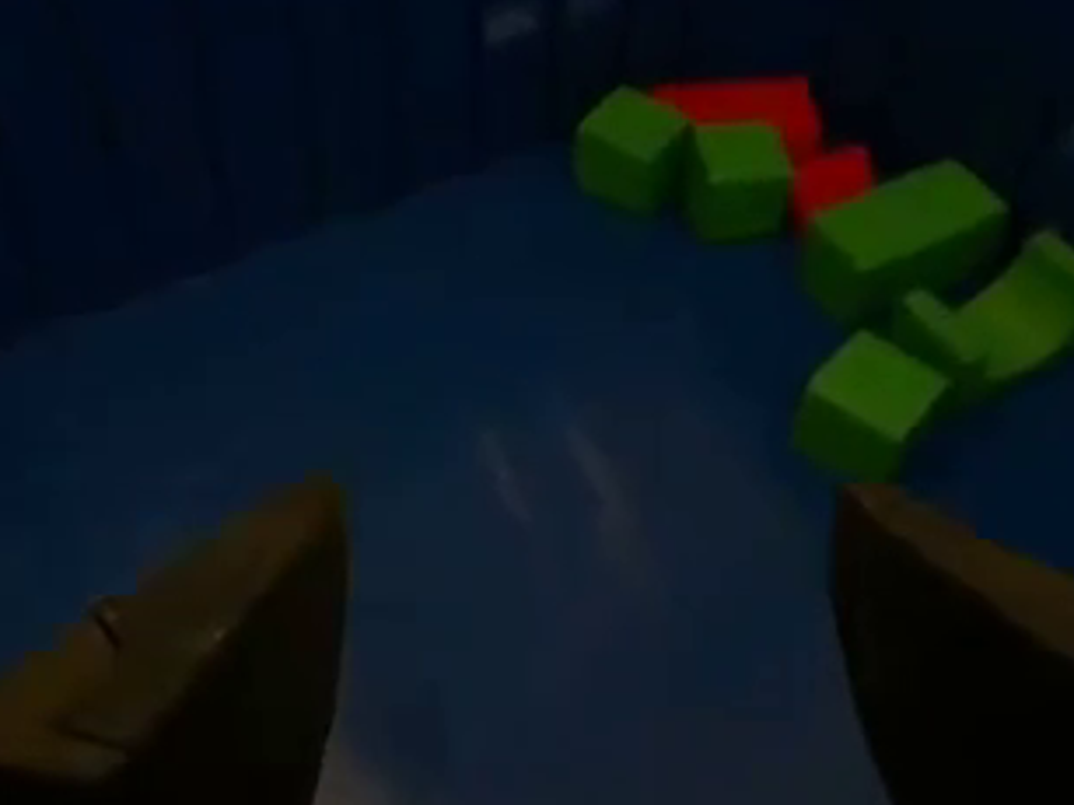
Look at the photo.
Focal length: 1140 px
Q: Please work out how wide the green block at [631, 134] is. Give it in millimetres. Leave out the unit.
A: 37
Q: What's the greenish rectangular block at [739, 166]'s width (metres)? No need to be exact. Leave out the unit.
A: 0.03
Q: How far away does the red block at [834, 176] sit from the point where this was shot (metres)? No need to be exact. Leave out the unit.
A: 0.40
